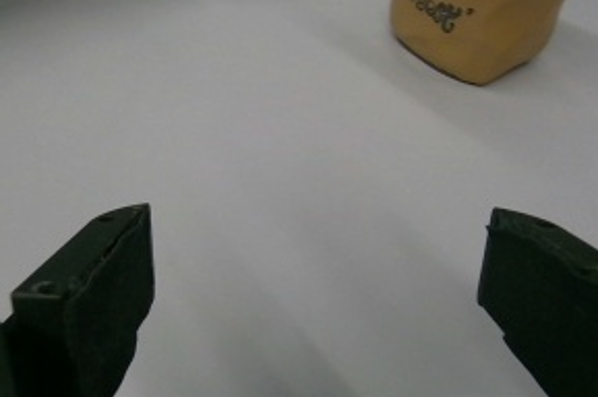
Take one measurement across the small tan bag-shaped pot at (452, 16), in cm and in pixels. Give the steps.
Real span ~ 7.9 cm
Edges: (392, 16), (557, 16)
Apparent span = 557 - 392 = 165 px
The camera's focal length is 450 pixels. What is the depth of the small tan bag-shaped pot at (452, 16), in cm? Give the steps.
Distance = focal length * real span / apparent span = 450 * 7.9 / 165 = 21.5 cm
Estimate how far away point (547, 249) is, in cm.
8.0
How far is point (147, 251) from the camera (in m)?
0.094
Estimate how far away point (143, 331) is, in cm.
15.5
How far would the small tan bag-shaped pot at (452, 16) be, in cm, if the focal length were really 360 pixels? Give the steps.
Distance = focal length * real span / apparent span = 360 * 7.9 / 165 = 17.2 cm
